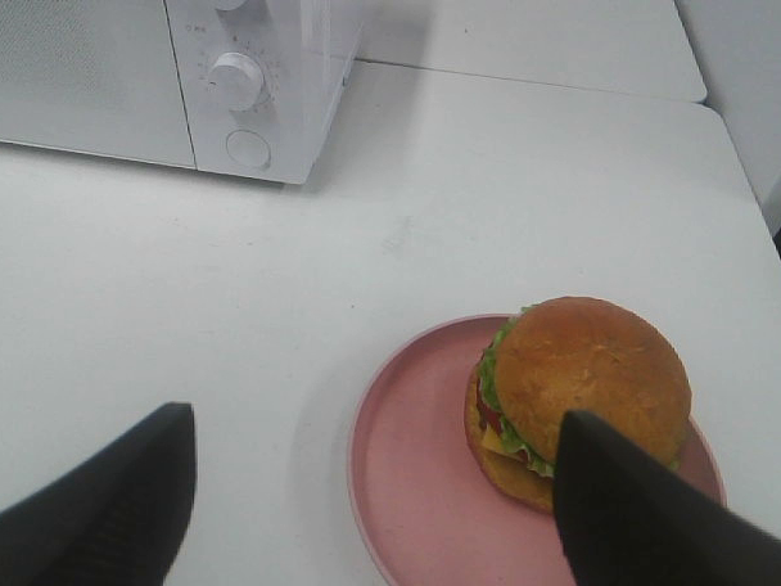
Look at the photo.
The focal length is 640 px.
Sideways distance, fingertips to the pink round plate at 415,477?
Right by 0.022 m

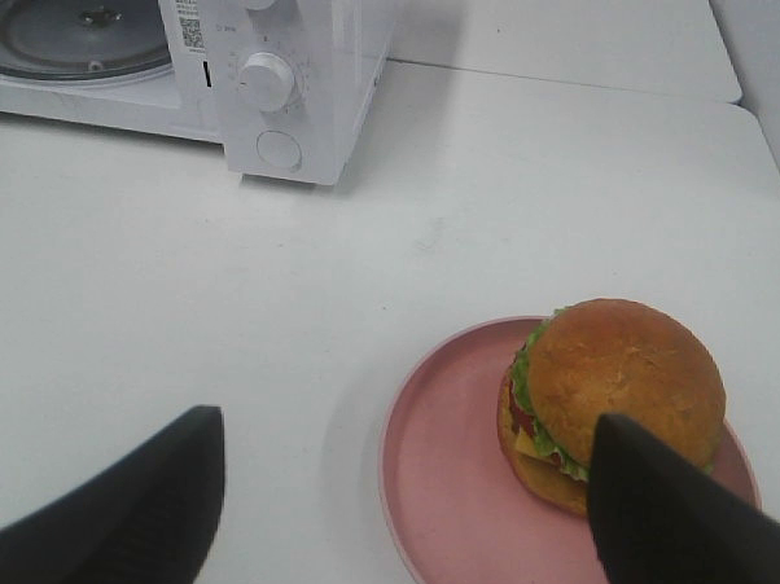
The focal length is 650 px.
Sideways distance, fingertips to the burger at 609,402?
Right by 0.089 m

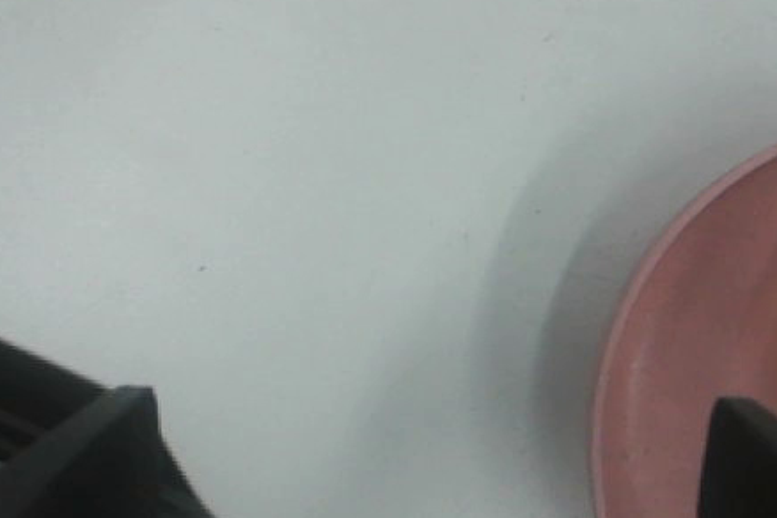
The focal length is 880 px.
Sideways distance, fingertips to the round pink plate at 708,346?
Right by 0.087 m

